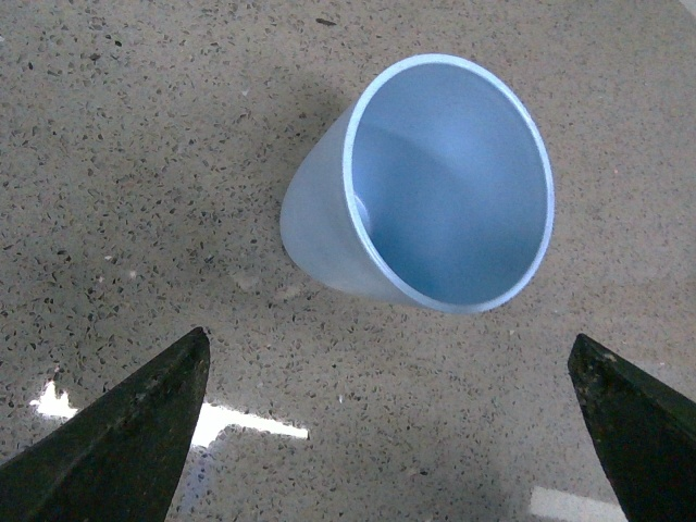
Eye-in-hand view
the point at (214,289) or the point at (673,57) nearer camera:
the point at (214,289)
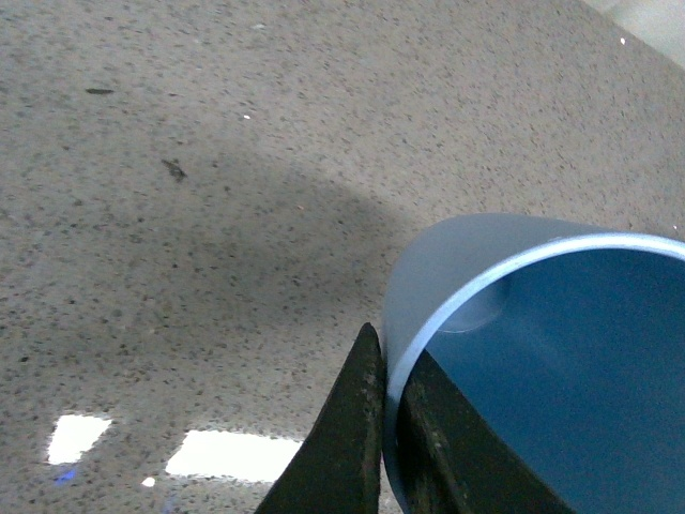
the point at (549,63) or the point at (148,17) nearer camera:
the point at (148,17)
